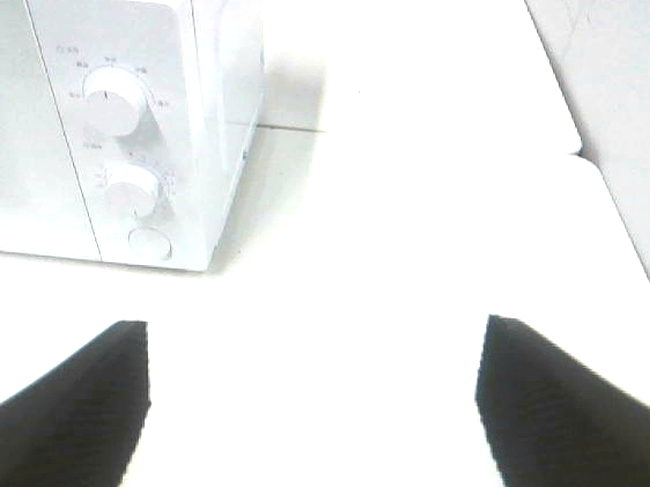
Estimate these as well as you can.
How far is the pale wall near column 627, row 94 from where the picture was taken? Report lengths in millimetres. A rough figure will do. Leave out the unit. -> 616
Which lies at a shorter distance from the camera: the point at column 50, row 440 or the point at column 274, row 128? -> point at column 50, row 440
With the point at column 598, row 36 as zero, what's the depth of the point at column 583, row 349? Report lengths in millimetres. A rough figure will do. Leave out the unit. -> -201
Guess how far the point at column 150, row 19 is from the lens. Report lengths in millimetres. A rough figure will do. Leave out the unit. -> 337
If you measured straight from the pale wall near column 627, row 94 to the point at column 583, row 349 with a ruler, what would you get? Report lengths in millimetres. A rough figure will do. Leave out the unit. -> 297
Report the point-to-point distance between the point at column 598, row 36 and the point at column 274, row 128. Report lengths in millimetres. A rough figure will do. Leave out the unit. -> 403
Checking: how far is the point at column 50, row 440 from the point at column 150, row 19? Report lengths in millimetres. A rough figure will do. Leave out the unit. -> 311
